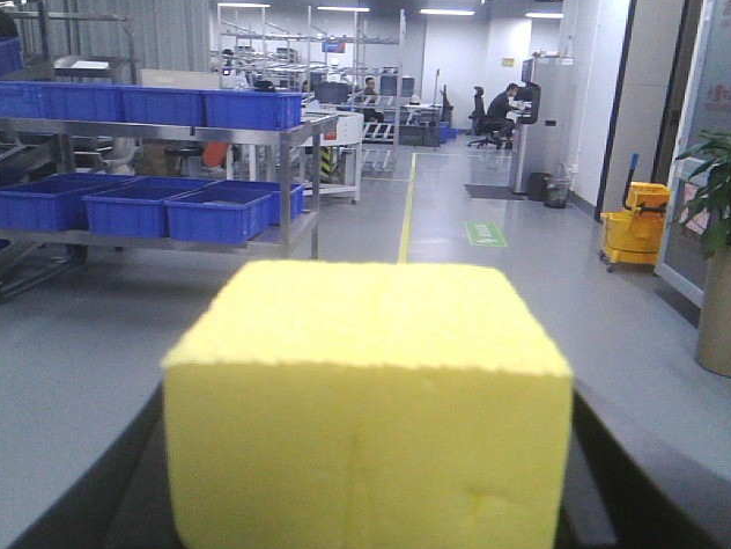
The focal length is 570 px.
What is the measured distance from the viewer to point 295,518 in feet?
0.242

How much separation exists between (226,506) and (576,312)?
2951 mm

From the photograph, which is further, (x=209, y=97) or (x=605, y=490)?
(x=209, y=97)

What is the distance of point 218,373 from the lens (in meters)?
0.068

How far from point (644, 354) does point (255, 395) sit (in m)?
2.656

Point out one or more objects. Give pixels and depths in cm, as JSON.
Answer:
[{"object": "yellow foam block", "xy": [368, 402], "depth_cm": 6.8}, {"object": "potted plant", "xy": [714, 251], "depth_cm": 211.3}]

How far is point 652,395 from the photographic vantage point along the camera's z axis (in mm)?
2128

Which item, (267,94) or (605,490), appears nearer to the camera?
(605,490)

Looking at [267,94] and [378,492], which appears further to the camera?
[267,94]

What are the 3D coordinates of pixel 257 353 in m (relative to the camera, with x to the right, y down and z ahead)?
(-0.013, 0.009, 0.069)

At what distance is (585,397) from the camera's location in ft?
0.324

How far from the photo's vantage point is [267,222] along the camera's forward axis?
2759 mm

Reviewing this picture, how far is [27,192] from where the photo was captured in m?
2.605

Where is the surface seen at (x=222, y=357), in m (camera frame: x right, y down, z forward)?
(-0.017, 0.010, 0.068)

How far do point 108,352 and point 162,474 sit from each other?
2427mm

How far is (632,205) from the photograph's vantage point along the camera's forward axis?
3.311 m

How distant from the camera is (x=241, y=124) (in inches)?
96.29

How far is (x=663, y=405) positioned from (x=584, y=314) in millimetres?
801
